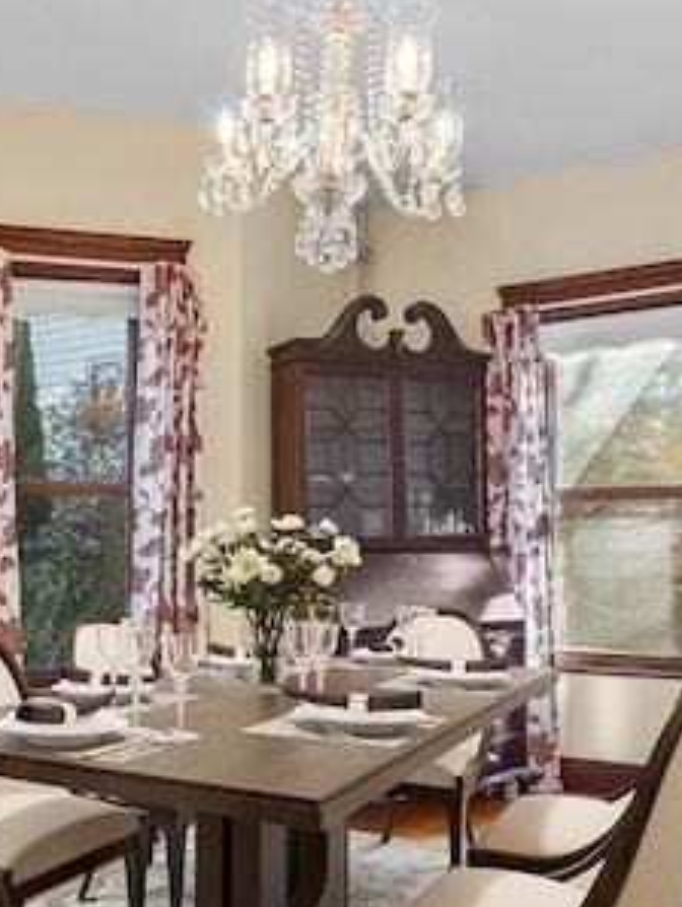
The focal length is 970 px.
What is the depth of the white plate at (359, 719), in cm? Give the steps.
Edges: (287, 716), (430, 724)
Physical size ≈ 30.3 cm
Size in the image = √((430 - 287)² + (724 - 716)²) = 143 px
Distance from the camera = focal length · physical size / size in the image = 970 · 30.3 / 143 = 205.5 cm
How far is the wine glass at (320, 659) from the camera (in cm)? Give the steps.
Edges: (323, 619), (315, 689)
Physical size ≈ 17.8 cm
Size in the image = √((323 - 315)² + (689 - 619)²) = 70 px
Distance from the camera = focal length · physical size / size in the image = 970 · 17.8 / 70 = 246.7 cm
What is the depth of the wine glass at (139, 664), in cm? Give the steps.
Edges: (127, 619), (135, 723)
Physical size ≈ 23.2 cm
Size in the image = √((135 - 127)² + (723 - 619)²) = 104 px
Distance from the camera = focal length · physical size / size in the image = 970 · 23.2 / 104 = 216.4 cm
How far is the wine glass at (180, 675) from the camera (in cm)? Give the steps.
Edges: (180, 627), (182, 740)
Physical size ≈ 29.3 cm
Size in the image = √((182 - 180)² + (740 - 627)²) = 113 px
Distance from the camera = focal length · physical size / size in the image = 970 · 29.3 / 113 = 251.5 cm
